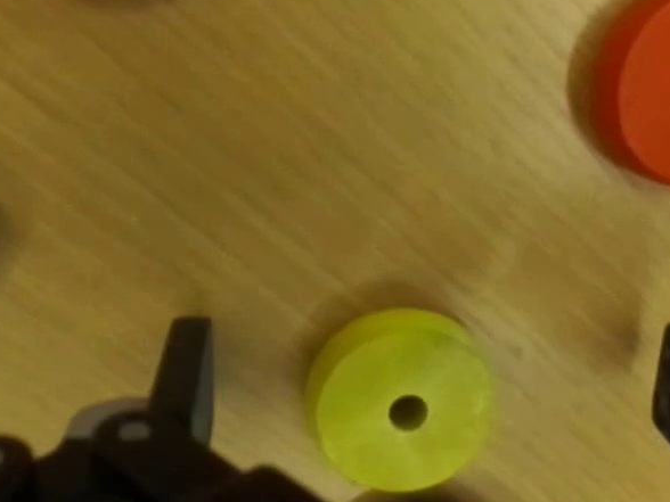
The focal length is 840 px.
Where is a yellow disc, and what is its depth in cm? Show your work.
Position in the image: (397, 380)
Edge pixels: (308, 414), (494, 386)
Size in the image = sqrt((494 - 308)**2 + (414 - 386)**2) = 188 px
Real size ~ 3.6 cm
Distance from the camera = focal length * real size / size in the image = 840 * 3.6 / 188 = 16.1 cm
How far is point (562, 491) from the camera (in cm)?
18.1
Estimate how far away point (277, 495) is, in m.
0.094
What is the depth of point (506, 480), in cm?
17.9
